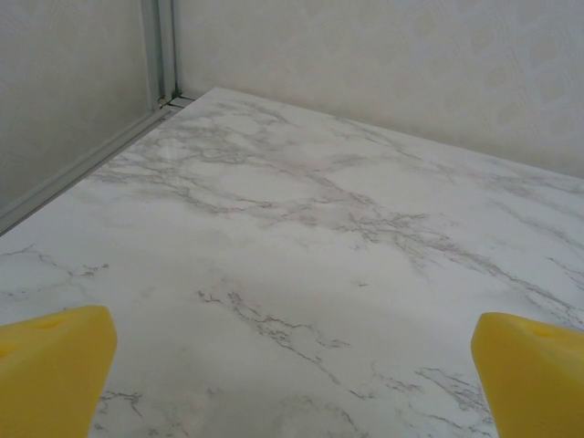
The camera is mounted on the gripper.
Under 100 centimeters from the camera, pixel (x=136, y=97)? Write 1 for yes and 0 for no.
1
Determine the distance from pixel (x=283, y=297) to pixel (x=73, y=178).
22.4 centimeters.
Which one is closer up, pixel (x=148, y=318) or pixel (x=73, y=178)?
Pixel (x=148, y=318).
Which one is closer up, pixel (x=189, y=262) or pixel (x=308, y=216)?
Pixel (x=189, y=262).
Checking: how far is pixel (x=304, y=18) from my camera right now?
42.0 centimeters.
